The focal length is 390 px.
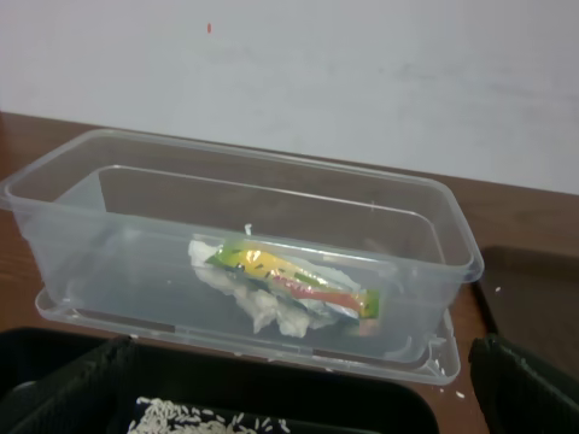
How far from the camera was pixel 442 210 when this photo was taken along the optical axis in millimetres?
318

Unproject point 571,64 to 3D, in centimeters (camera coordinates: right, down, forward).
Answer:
(37.8, -20.5, 50.6)

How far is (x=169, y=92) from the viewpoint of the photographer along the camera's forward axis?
60.3 cm

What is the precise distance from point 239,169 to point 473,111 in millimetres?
382

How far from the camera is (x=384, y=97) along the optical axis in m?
0.56

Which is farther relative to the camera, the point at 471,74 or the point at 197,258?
the point at 471,74

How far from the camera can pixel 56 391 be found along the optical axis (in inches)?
2.60

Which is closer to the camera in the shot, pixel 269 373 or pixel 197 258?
pixel 269 373

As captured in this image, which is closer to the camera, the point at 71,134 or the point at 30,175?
the point at 30,175

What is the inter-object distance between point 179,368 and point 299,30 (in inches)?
18.08

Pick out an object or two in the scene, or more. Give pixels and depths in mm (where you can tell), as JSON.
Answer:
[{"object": "clear container", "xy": [445, 241]}, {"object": "tissue", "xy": [265, 310], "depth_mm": 287}]

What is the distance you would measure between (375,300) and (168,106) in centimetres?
48.7

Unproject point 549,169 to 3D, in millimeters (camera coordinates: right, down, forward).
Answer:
(399, -73, 582)

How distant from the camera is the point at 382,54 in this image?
0.53 meters

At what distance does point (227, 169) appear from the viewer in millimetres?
365

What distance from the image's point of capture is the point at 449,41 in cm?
51.3

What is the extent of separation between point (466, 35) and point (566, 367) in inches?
16.36

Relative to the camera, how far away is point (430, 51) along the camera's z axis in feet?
1.72
